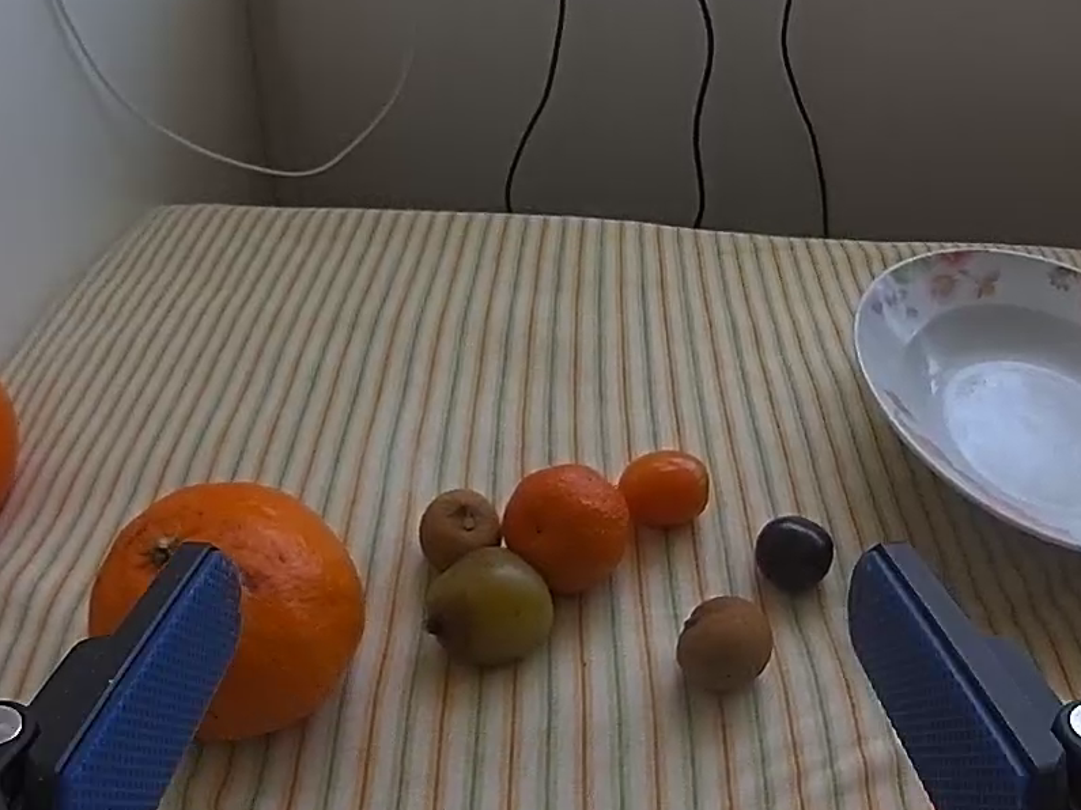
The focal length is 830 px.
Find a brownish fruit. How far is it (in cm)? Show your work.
Location: (458, 523)
Edge pixels: (419, 543), (494, 507)
Size in the image = sqrt((494 - 419)^2 + (543 - 507)^2) = 83 px
True size ≈ 2.5 cm
Depth = focal length * true size / size in the image = 830 * 2.5 / 83 = 25.0 cm
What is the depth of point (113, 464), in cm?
27.3
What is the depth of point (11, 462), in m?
0.25
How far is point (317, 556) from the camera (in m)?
0.19
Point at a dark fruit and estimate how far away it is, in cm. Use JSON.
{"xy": [790, 548], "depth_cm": 23.3}
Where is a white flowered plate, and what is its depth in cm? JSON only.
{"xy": [1024, 377], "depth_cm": 30.9}
